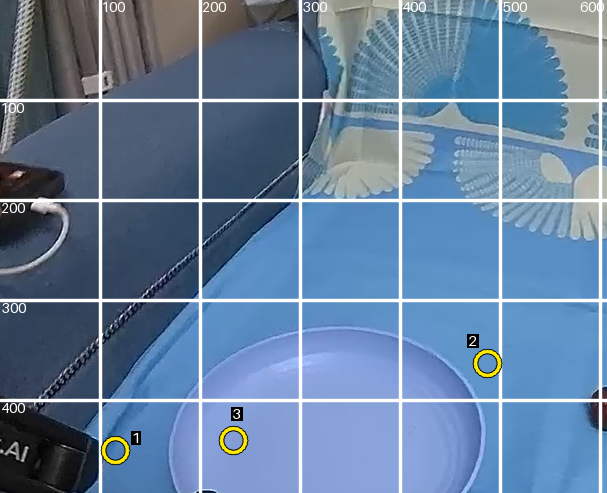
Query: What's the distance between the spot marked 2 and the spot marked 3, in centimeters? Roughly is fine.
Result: 20 cm
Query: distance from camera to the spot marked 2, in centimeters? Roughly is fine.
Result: 45 cm
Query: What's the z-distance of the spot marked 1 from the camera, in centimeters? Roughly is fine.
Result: 42 cm
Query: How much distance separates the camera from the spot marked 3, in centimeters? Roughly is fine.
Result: 41 cm
